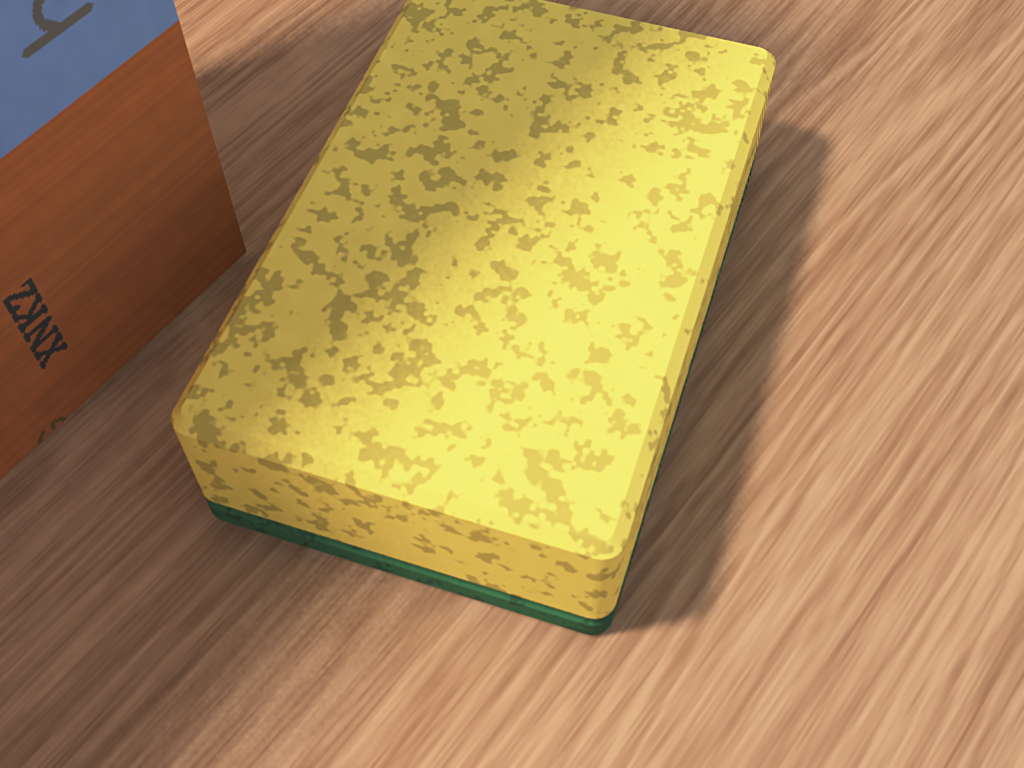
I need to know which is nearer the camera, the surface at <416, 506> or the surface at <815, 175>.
The surface at <416, 506>.
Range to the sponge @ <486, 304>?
About 8.0 inches.
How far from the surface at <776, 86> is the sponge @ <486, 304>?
About 4.3 inches.
